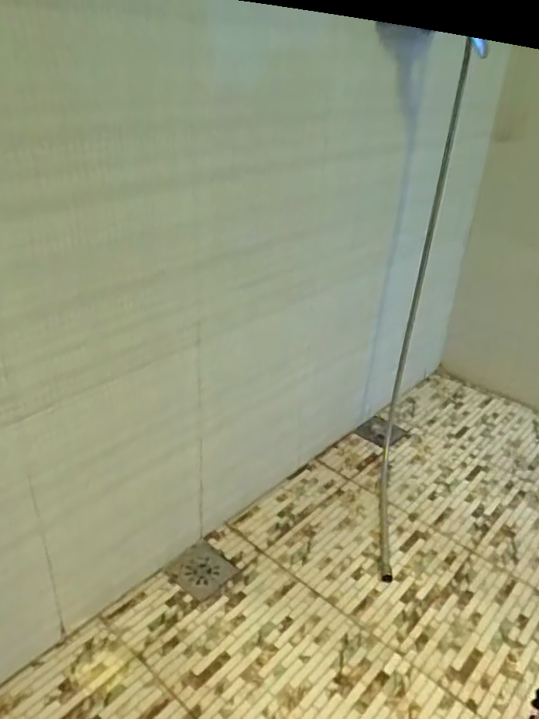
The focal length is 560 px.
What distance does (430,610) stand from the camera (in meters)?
1.015

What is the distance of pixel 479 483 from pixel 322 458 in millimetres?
370

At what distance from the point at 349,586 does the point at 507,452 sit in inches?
23.87

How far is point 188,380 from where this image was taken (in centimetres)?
93.1

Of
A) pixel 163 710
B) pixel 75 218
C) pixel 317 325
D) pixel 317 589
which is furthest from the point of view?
pixel 317 325

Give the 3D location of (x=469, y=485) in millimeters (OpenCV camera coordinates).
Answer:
(465, 293, 1301)

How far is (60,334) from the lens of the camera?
70.8 centimetres

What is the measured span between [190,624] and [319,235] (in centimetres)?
72.7

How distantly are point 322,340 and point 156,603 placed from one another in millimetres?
605

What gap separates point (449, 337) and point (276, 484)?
0.773 meters

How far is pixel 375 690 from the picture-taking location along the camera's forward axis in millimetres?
886

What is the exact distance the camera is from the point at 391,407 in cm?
154.5

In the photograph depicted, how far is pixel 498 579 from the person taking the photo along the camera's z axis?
3.548ft

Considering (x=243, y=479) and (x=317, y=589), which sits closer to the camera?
(x=317, y=589)

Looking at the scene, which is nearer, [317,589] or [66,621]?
[66,621]

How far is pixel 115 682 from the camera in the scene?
87.5 centimetres

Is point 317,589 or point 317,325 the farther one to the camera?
point 317,325

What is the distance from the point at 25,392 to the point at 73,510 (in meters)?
0.249

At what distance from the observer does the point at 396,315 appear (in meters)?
1.344

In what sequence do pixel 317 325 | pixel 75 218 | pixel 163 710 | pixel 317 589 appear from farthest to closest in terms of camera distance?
pixel 317 325 > pixel 317 589 > pixel 163 710 > pixel 75 218

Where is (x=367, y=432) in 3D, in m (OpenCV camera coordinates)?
(0.255, 0.190, 1.456)

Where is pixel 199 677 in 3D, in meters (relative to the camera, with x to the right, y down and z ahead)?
(-0.111, 0.506, 0.890)

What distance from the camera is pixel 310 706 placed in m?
0.862
